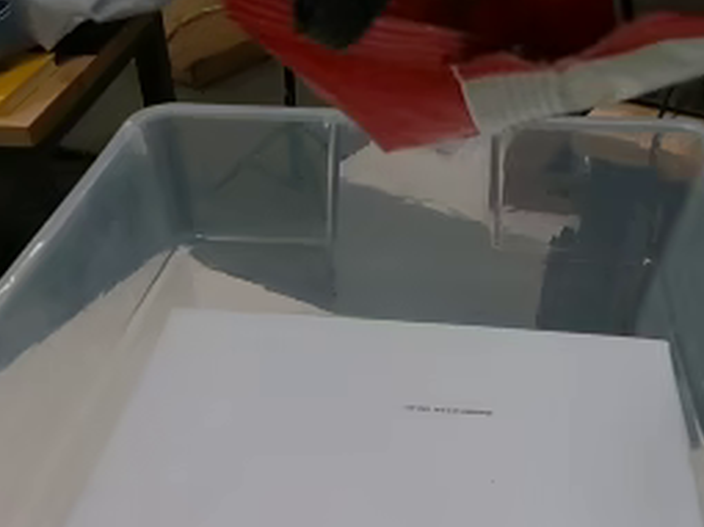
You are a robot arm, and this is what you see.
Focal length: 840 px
Which of point (680, 269) and point (280, 260) is at the front, depth-wise?
Point (680, 269)

Is point (51, 313) or point (247, 125) the nearer one?
Point (51, 313)

What's the camera's distance to point (680, 194)?
39.8 cm

Point (655, 208) — depth?
40.7 cm

Point (368, 166) — depth?
41.8 cm

dist point (247, 125) to point (655, 208)?
20.2 cm

Kindly provide the distance between point (368, 166) and point (51, 313).
16.7 cm

Straight-line distance, point (280, 260) to point (680, 269)?
20.1 cm

